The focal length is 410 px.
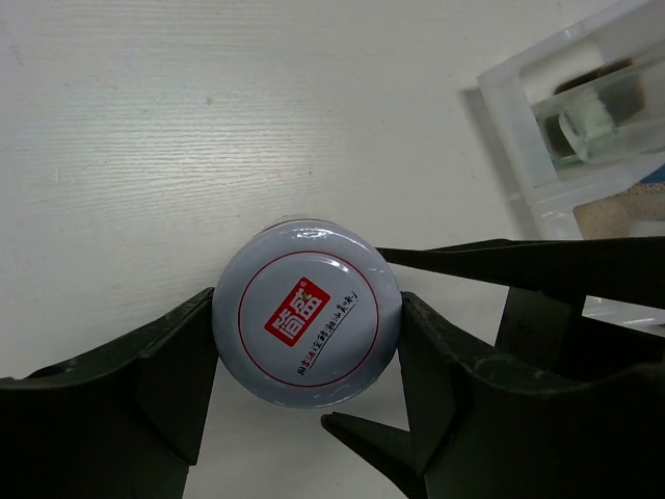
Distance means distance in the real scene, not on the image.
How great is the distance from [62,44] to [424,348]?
0.984ft

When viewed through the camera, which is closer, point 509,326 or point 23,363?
point 509,326

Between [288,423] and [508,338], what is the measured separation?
0.633 ft

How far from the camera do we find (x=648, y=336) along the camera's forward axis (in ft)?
0.477

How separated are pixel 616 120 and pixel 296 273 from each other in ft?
1.166

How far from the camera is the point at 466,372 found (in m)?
0.074

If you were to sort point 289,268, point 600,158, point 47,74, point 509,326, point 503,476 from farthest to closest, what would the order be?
point 600,158 → point 47,74 → point 509,326 → point 289,268 → point 503,476

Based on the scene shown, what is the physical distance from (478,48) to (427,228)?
0.168 meters

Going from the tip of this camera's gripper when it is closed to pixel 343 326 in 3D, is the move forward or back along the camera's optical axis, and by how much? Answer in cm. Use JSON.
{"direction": "back", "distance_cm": 2.3}

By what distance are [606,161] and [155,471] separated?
372 mm

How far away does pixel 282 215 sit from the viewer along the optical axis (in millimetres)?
312

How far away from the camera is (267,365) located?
0.413ft

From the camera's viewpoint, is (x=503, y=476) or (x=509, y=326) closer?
(x=503, y=476)

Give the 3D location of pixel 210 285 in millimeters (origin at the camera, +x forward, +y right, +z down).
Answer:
(298, -83, 23)

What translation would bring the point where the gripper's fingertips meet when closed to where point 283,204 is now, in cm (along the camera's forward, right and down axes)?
(16.2, -2.6, -5.4)

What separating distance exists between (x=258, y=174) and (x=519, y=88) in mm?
221

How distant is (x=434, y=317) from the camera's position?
0.113 meters

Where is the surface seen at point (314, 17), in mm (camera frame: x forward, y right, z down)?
(314, -8, -183)

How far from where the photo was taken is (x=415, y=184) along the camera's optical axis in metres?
0.346

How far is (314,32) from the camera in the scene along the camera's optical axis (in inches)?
12.36

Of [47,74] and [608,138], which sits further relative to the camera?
[608,138]

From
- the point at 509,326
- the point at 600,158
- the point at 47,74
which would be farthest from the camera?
the point at 600,158

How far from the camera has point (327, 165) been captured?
12.65 inches

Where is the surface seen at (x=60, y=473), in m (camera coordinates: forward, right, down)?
(0.064, -0.042, 0.035)

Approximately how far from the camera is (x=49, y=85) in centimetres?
26.2

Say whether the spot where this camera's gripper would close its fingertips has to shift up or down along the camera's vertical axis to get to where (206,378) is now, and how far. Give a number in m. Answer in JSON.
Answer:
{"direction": "down", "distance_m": 0.022}

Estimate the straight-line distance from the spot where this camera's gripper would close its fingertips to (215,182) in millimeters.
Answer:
178
